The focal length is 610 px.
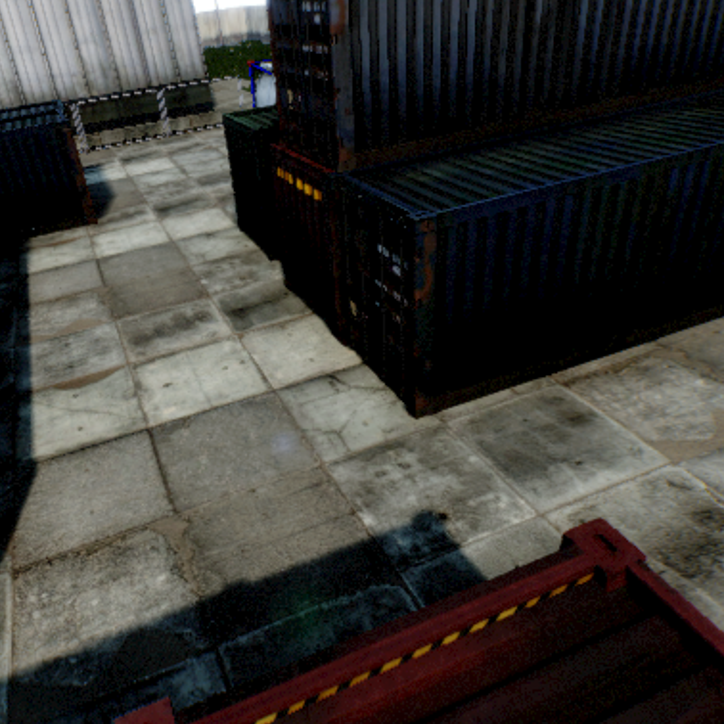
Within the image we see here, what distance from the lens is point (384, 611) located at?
21.2 feet

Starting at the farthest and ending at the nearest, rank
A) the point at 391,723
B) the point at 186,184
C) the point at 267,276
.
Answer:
1. the point at 186,184
2. the point at 267,276
3. the point at 391,723

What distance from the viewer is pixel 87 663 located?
5897 mm

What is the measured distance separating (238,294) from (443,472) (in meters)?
6.63

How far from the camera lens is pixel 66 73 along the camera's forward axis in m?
26.0

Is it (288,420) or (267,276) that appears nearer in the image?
(288,420)

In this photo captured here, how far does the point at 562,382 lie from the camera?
979cm

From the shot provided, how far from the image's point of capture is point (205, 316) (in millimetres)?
12057

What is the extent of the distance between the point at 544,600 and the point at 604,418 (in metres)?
6.30

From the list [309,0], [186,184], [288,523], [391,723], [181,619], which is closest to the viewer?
[391,723]

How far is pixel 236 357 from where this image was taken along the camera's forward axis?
35.1ft

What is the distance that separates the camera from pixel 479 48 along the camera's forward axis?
9672mm

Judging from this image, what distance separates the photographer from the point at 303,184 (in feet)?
34.6

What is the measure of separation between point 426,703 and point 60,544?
235 inches

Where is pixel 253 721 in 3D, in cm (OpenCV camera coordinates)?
(-48, 153, 262)

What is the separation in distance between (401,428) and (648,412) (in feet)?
11.0

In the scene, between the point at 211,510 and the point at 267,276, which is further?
the point at 267,276

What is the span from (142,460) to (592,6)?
9.95m

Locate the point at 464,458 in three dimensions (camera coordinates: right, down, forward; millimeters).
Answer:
(1282, 1264, 8383)

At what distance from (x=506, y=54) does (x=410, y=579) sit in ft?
26.3

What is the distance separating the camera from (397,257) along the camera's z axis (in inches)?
327

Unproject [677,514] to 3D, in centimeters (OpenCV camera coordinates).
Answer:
(346, 170, 756)

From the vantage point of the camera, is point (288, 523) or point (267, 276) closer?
point (288, 523)
